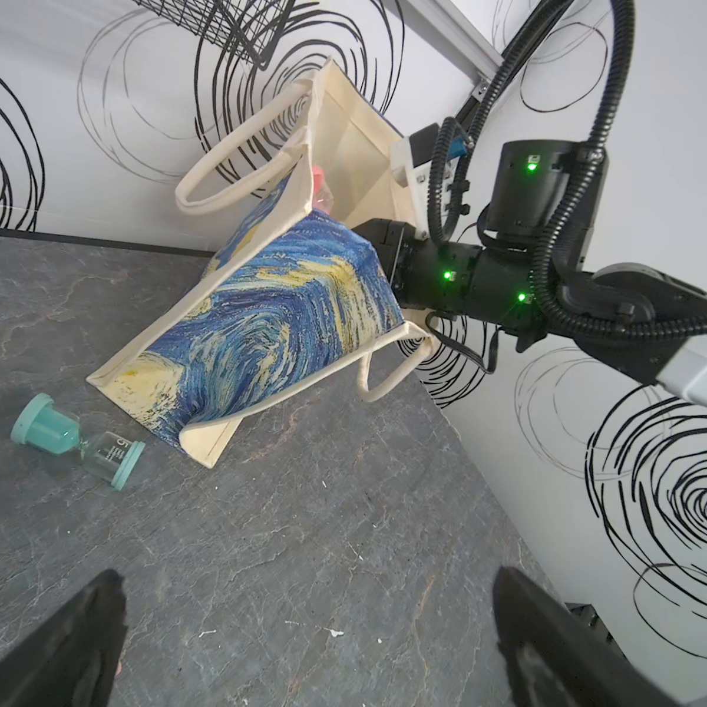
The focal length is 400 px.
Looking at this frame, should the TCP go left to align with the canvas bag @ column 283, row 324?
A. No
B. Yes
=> B. Yes
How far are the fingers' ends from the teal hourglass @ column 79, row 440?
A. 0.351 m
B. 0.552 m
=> A. 0.351 m
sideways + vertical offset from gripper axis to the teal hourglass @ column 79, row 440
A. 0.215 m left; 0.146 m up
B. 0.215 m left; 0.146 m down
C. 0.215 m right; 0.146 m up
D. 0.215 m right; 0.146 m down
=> B. 0.215 m left; 0.146 m down
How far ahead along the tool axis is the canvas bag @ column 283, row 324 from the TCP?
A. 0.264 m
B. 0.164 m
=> A. 0.264 m
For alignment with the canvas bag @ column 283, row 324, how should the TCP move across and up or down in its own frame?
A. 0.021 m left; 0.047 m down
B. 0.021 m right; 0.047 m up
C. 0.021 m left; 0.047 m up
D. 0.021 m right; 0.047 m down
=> A. 0.021 m left; 0.047 m down
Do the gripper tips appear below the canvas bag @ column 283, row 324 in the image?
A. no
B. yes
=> B. yes
